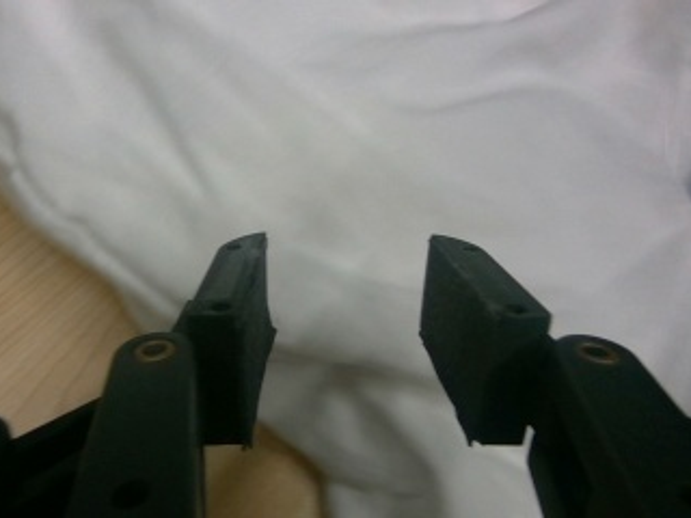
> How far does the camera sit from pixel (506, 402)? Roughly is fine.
It's roughly 3 in from the lens.
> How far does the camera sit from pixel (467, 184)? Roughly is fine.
It's roughly 9 in from the lens.
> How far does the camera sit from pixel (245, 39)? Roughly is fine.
It's roughly 9 in from the lens.
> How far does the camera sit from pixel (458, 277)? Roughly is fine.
It's roughly 3 in from the lens.
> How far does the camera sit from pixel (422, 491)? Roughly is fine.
It's roughly 6 in from the lens.
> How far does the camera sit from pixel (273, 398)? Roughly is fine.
It's roughly 6 in from the lens.
